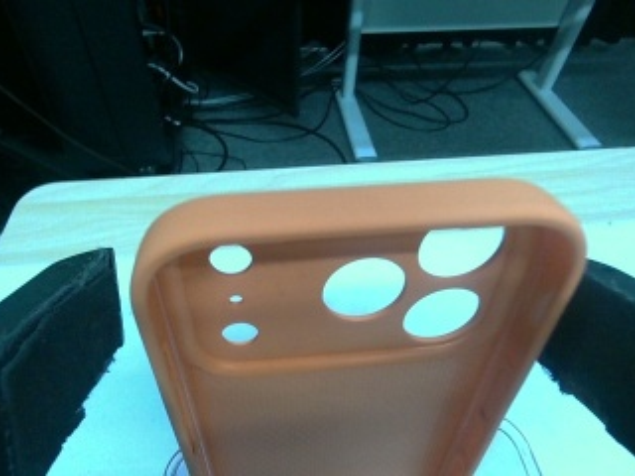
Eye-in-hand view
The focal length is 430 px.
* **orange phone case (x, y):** <362, 395>
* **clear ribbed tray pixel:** clear ribbed tray not visible
